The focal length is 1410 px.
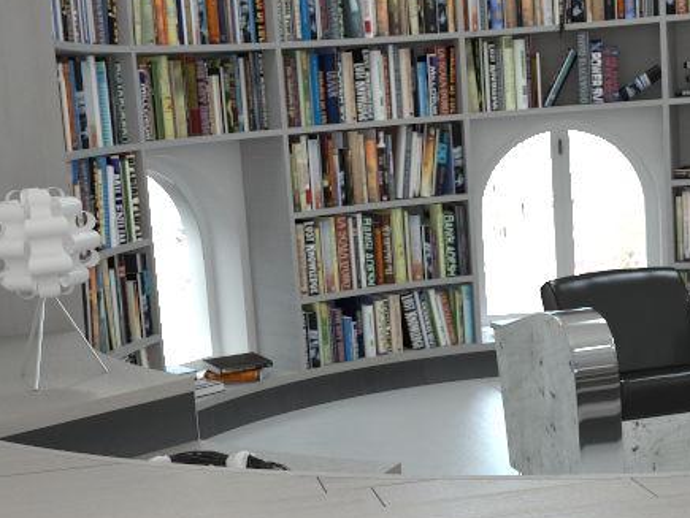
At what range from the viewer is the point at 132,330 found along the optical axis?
560 centimetres

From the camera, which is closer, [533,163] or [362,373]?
[362,373]

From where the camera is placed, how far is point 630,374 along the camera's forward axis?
471 cm

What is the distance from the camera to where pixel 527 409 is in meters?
4.84

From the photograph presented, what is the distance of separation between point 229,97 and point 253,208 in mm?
625

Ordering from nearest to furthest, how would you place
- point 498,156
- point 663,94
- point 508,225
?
point 663,94, point 498,156, point 508,225

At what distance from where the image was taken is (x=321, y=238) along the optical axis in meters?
6.52

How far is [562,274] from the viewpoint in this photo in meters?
7.25

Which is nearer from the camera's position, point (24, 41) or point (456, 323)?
point (24, 41)

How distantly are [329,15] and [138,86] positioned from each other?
116cm

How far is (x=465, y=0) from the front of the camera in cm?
668

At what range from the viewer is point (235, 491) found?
8.48 ft

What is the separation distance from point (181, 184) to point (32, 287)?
288cm

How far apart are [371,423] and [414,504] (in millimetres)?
3648

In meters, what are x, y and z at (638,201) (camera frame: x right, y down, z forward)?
(6.83, -1.32, 32.90)

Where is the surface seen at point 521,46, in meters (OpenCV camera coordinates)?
(0.83, -1.00, 6.73)

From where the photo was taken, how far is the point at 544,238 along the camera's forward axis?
32.5 m

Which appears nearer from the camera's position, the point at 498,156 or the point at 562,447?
the point at 562,447

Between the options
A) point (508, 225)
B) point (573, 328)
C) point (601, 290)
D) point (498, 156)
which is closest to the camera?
point (573, 328)

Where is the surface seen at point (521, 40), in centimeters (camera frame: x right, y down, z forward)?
(83, -103, 673)

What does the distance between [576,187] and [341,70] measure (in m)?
26.5

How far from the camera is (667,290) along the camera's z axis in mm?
5048

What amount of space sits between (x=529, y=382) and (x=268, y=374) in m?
1.90
